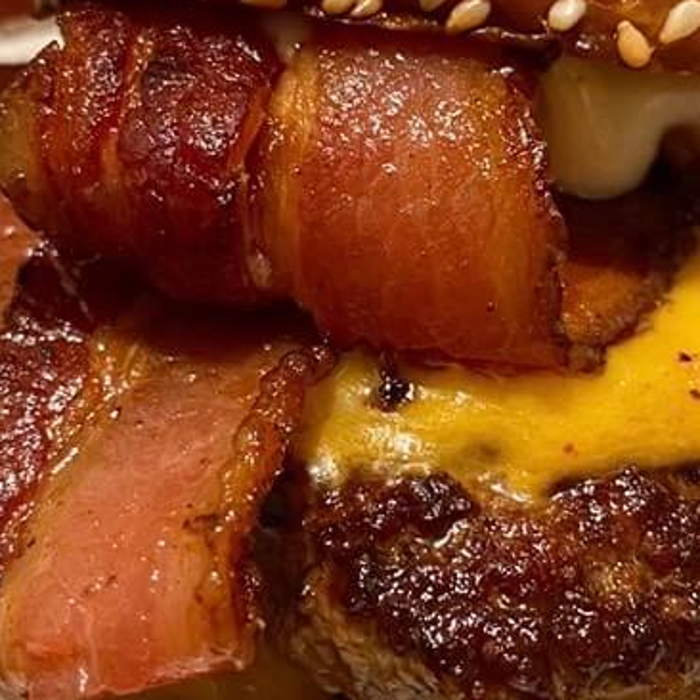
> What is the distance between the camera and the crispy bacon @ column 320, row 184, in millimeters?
about 214 millimeters
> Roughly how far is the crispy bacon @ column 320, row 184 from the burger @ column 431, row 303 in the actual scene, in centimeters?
about 1.3 centimeters
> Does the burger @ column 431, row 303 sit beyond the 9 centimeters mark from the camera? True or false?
true
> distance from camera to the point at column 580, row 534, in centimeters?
about 21.8 centimeters
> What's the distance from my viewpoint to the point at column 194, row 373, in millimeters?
about 224 millimeters
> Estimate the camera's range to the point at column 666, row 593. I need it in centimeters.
about 21.7 centimeters
